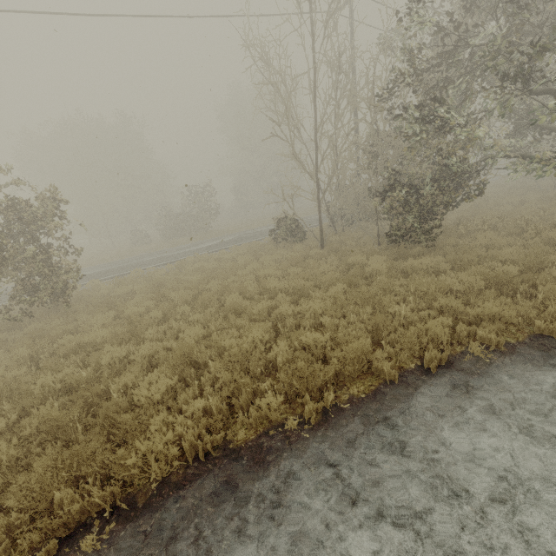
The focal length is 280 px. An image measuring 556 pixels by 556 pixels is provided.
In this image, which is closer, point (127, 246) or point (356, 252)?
point (356, 252)

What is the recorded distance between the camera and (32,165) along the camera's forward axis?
33.6 metres

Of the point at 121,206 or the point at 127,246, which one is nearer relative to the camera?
the point at 127,246

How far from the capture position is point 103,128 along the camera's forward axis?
32312 mm

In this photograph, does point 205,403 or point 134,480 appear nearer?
point 134,480

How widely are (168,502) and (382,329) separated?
4482 mm

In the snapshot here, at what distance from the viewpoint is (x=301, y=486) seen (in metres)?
3.45

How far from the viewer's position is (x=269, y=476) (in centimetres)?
362

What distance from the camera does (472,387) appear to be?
4445 millimetres

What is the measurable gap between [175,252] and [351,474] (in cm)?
1977

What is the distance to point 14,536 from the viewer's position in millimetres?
3336

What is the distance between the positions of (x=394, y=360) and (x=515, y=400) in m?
1.69

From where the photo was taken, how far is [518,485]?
3135 mm

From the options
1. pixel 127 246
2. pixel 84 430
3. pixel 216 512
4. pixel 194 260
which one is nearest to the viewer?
pixel 216 512

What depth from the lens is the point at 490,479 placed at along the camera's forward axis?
3232 millimetres

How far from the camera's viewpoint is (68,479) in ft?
11.7

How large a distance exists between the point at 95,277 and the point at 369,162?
54.8 ft

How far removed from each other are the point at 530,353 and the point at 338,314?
3525mm

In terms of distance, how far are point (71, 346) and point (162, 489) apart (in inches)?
214

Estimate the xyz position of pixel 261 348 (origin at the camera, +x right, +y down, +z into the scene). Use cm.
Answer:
(-35, 148, 580)

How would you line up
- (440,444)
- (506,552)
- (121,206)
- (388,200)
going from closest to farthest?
(506,552) < (440,444) < (388,200) < (121,206)

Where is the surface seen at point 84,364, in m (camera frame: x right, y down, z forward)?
(-4.89, 2.19, 7.04)
